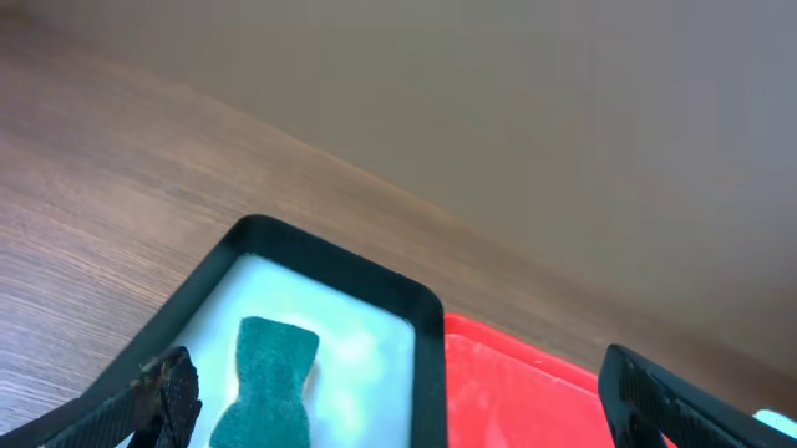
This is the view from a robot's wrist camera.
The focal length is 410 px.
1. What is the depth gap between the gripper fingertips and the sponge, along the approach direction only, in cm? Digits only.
7.7
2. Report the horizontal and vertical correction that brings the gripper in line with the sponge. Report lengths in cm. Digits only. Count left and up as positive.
7.2, -11.8
